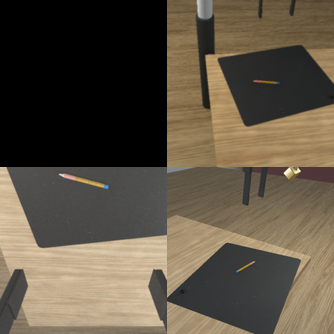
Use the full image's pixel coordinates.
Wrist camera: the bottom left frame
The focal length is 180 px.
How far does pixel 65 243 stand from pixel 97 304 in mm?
317

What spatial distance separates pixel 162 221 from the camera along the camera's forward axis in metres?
0.419

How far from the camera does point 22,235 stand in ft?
1.447

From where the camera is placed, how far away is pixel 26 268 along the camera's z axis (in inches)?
20.58

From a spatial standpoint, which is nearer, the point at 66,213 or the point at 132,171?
the point at 132,171

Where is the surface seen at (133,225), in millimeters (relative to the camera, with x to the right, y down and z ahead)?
(122, -60, 426)

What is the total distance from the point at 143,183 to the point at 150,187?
19 millimetres

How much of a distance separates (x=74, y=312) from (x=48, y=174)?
533mm

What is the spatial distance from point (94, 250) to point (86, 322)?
41.7 centimetres

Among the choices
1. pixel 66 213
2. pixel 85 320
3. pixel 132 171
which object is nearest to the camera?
pixel 132 171

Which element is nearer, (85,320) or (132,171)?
(132,171)

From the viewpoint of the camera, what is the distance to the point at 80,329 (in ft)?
7.595

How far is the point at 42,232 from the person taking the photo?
0.436 meters

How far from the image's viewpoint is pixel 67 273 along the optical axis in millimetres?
542

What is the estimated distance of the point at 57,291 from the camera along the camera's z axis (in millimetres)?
605

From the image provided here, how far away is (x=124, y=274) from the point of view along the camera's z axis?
548 mm

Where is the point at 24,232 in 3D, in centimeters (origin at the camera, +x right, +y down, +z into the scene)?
(-14.6, -4.4, 43.5)

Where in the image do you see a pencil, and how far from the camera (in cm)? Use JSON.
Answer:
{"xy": [84, 181], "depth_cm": 34.5}
